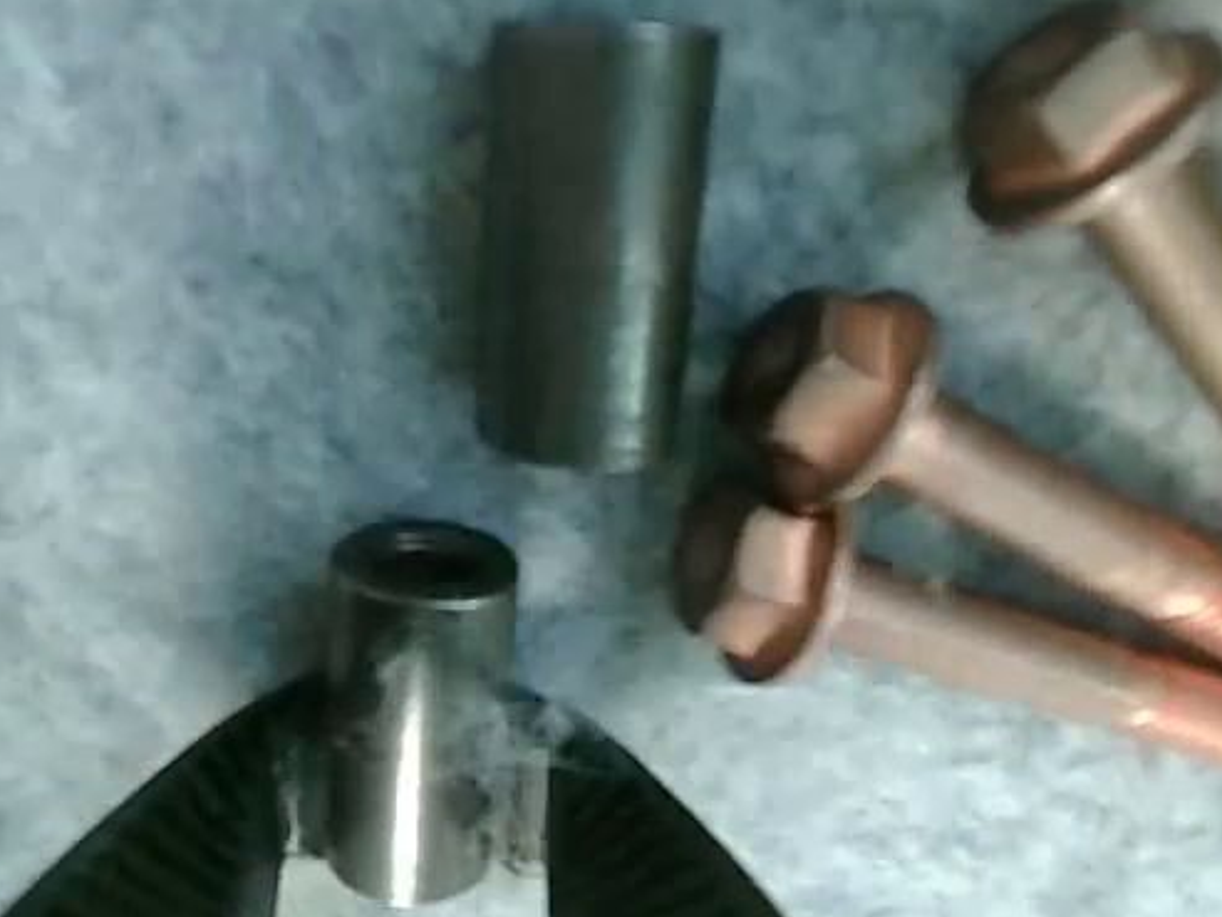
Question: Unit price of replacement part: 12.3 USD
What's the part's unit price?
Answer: 12.3 USD

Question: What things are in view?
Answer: Two metal cylinders, three copper-coloured bolts, gripper fingers

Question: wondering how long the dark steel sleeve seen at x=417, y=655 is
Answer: 4 centimeters

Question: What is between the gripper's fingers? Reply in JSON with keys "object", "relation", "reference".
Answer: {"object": "shiny metal cylinder", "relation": "between", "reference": "black gripper fingers"}

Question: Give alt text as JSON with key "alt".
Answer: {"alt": "Black gripper fingers around a shiny metal part, with another metal part and hex-headed bolts on a mottled blue-grey surface"}

